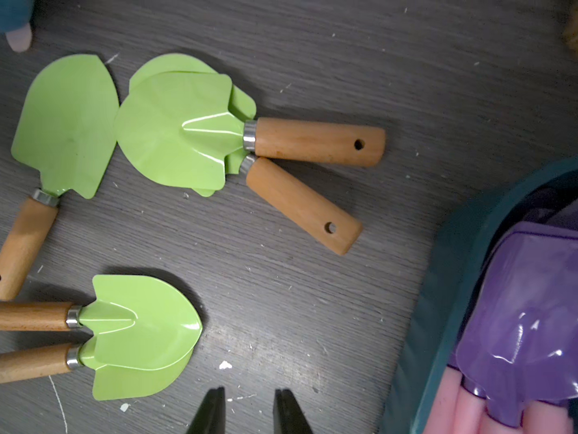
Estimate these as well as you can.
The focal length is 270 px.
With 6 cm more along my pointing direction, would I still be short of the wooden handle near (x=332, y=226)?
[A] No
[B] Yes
B

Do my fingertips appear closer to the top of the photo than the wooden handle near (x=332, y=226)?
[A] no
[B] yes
A

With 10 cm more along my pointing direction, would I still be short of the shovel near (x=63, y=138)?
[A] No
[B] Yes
B

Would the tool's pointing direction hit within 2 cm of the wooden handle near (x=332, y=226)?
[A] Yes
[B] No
B

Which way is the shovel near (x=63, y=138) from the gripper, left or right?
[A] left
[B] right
A

